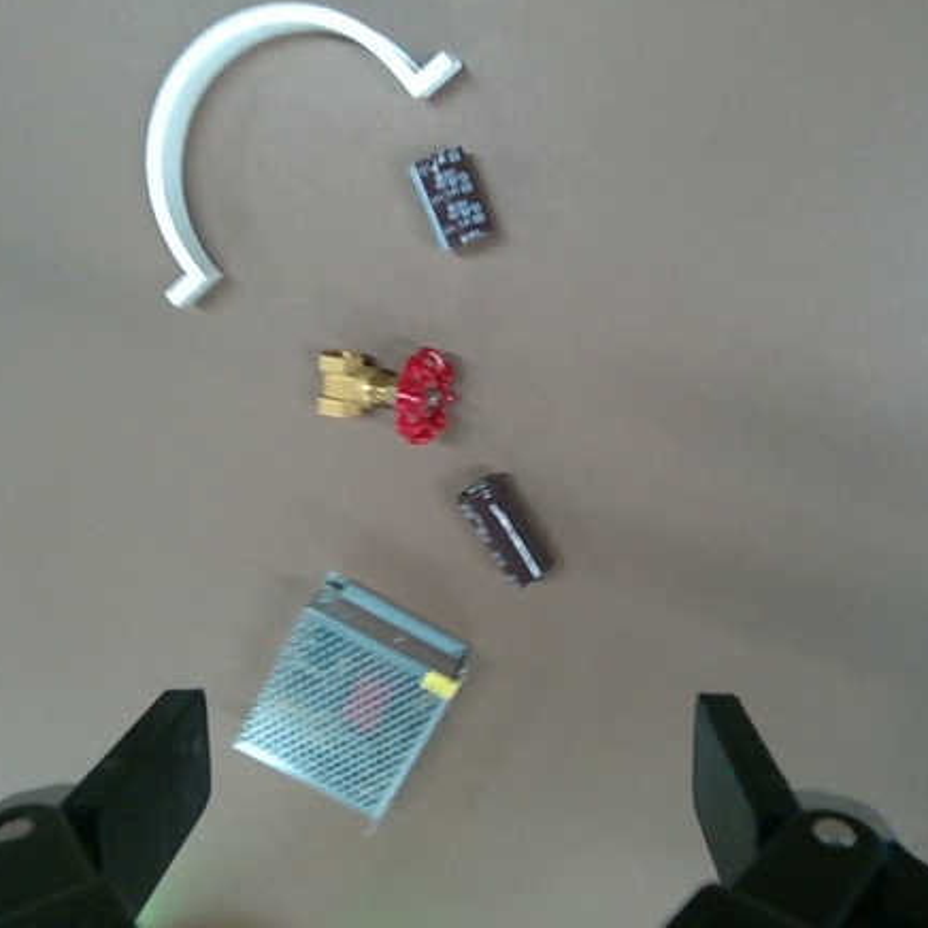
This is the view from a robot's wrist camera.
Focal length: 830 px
Prompt: Would moving the gripper 40 cm in its pointing direction leave it still before the white curved plastic clamp?
Response: No

Prompt: State the gripper-frame displacement from the fingertips to the red valve.
Response: Left: 3.0 cm, up: 6.5 cm and forward: 27.5 cm

Prompt: The gripper must shift which way to line up with the white curved plastic clamp, left or right?
Response: Left

Prompt: In the gripper frame, how far must I translate up or down so I'm aligned with the white curved plastic clamp?
Response: Up: 24.3 cm

Prompt: Distance of the dark brown electrolytic capacitor located at (492, 507) from the lens?
Response: 46.5 cm

Prompt: how much to nudge the hand left or right for the dark brown electrolytic capacitor located at (492, 507)
Response: Right: 0.4 cm

